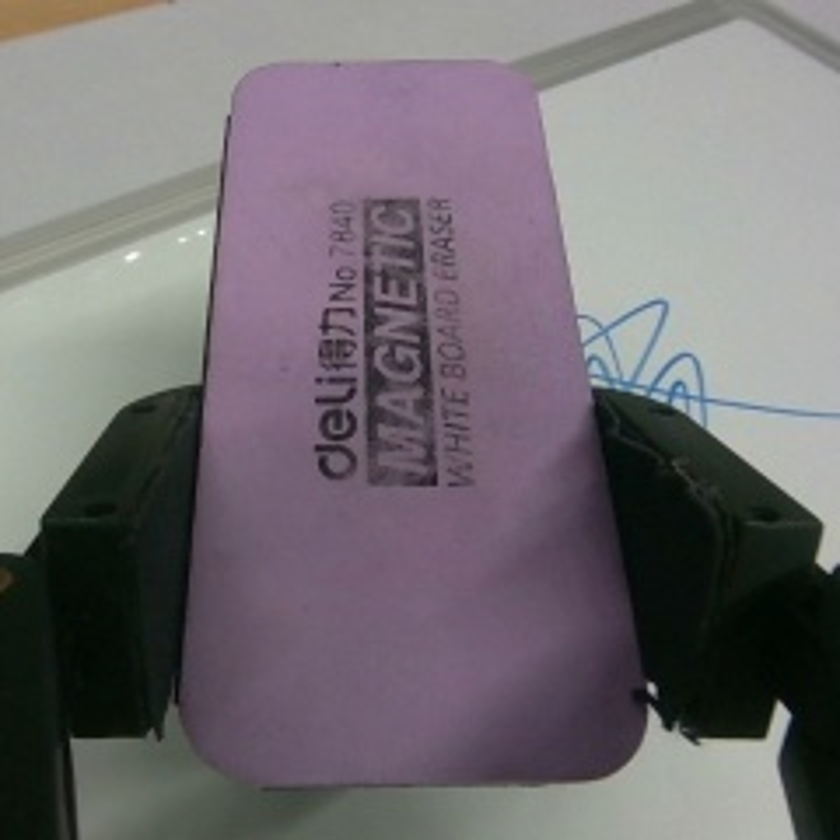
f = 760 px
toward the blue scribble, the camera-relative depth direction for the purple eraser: farther
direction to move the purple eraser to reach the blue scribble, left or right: right
